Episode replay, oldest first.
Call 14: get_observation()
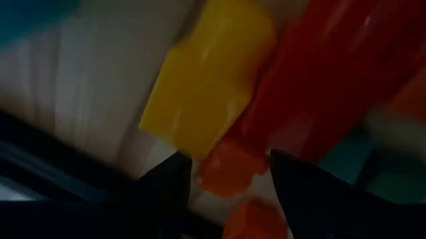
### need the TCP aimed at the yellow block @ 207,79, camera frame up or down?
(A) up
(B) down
A

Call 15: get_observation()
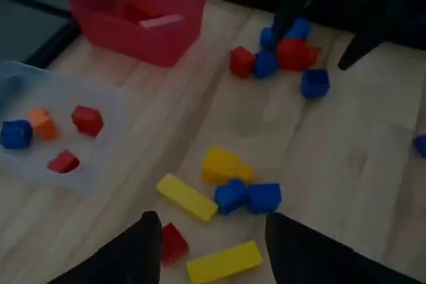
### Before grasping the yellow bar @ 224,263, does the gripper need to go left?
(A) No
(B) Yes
A

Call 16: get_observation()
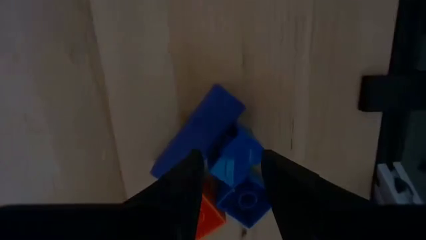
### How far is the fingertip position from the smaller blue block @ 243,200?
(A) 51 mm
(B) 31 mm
A

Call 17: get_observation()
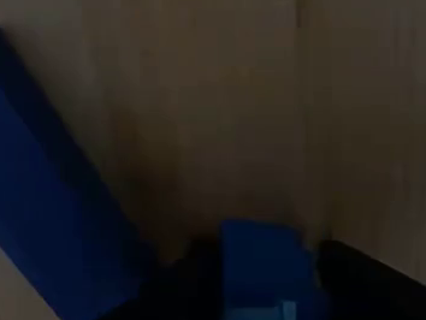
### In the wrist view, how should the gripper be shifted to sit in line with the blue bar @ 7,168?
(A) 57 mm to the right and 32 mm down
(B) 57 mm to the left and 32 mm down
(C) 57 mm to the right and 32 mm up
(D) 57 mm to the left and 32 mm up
D

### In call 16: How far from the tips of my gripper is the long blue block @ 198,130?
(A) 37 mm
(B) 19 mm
A

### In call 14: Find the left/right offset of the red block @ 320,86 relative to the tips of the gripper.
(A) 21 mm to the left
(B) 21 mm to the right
B

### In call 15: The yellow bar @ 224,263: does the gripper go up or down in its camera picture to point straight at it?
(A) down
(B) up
A

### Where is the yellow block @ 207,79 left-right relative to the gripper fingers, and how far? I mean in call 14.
12 mm to the left

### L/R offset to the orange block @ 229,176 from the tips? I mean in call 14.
4 mm to the left

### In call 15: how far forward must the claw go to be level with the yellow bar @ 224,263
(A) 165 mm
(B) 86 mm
A

